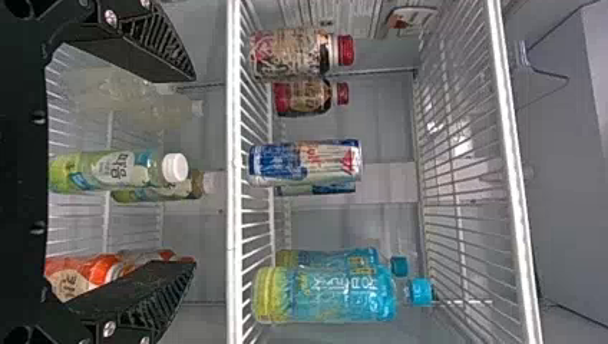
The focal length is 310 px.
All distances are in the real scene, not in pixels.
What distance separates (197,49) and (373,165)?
39.9cm

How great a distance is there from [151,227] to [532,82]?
70.3 cm

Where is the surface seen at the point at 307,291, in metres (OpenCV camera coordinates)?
(-0.001, 0.136, 0.350)

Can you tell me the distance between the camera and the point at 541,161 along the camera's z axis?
1.814ft

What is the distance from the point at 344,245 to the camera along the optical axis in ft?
2.148

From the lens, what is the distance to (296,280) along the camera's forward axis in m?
0.359

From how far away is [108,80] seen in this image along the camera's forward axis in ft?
1.392

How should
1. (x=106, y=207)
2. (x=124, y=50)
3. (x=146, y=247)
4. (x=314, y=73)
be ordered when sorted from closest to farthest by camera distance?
(x=124, y=50), (x=314, y=73), (x=106, y=207), (x=146, y=247)

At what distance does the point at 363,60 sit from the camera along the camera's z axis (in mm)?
603

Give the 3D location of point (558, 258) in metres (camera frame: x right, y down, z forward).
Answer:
(0.424, 0.150, 0.524)

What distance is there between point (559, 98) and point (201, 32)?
58.6cm

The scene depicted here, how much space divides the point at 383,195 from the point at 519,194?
1.142 ft

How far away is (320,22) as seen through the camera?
474 millimetres

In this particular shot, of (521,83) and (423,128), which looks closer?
(521,83)

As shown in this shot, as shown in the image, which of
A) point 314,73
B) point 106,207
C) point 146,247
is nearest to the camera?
point 314,73

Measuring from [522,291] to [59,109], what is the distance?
2.071 feet

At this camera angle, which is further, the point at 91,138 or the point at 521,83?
the point at 91,138

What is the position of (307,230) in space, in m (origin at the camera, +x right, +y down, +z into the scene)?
(-0.003, 0.127, 0.665)

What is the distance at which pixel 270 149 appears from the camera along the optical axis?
366 mm

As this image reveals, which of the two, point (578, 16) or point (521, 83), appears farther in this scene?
point (578, 16)

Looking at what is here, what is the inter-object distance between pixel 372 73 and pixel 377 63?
3.9 cm

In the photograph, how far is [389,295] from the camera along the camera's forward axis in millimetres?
344

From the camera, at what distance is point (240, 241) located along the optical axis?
0.319m
